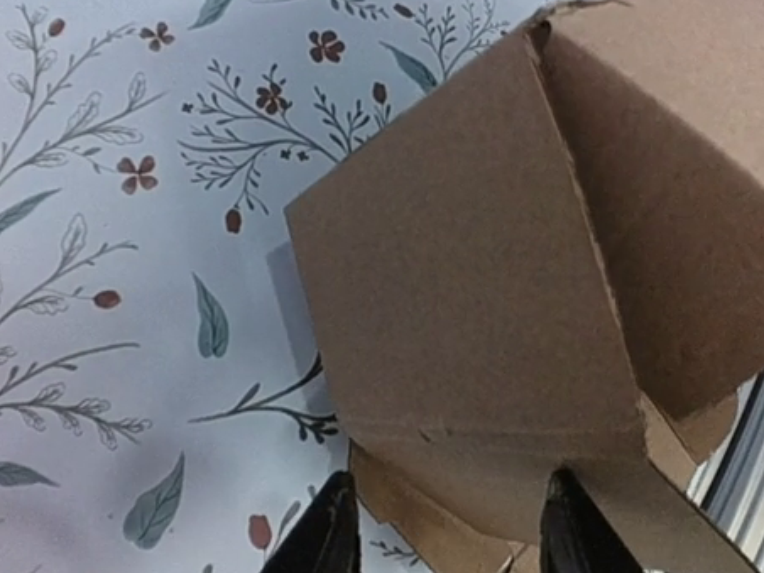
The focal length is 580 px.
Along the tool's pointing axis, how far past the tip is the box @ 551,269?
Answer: 1.4 centimeters along the approach axis.
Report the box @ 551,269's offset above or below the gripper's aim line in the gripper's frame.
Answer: About 4.0 centimeters up.
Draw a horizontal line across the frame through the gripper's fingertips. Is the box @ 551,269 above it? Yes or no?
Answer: Yes.
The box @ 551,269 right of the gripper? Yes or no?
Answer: Yes
